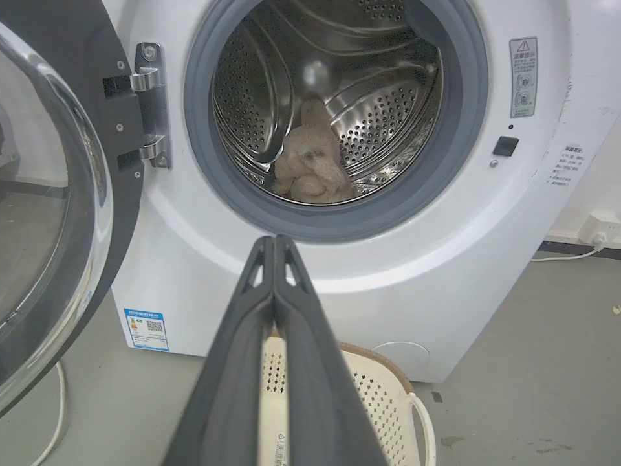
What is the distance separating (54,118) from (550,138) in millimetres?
472

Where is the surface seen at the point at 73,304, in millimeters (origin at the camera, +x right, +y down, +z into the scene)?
(-185, 56, 227)

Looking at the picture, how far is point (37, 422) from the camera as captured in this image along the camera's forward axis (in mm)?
460

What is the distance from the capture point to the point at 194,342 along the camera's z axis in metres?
0.56

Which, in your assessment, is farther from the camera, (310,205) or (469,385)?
(469,385)

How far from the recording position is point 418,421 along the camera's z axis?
597mm

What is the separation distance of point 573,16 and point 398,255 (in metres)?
0.32

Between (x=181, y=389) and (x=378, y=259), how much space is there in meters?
0.42

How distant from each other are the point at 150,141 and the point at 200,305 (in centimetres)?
27.4

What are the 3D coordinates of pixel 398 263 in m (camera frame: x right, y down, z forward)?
(0.124, 0.044, 0.478)

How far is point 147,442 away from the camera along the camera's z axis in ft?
1.57

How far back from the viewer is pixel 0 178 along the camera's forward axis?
21.7cm

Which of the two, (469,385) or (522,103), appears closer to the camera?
(522,103)

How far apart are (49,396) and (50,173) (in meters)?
0.48

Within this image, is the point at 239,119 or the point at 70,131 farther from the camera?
the point at 239,119

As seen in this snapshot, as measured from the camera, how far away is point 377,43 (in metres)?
0.65

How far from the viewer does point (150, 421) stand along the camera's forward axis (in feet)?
1.66

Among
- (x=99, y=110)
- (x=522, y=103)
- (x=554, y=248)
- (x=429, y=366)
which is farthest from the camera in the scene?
(x=554, y=248)

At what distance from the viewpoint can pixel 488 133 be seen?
0.38m

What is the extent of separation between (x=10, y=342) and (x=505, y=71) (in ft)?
1.75

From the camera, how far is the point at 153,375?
1.860ft

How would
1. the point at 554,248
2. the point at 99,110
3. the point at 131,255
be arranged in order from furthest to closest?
the point at 554,248 → the point at 131,255 → the point at 99,110

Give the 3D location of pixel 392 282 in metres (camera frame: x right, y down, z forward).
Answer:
(0.116, 0.072, 0.477)
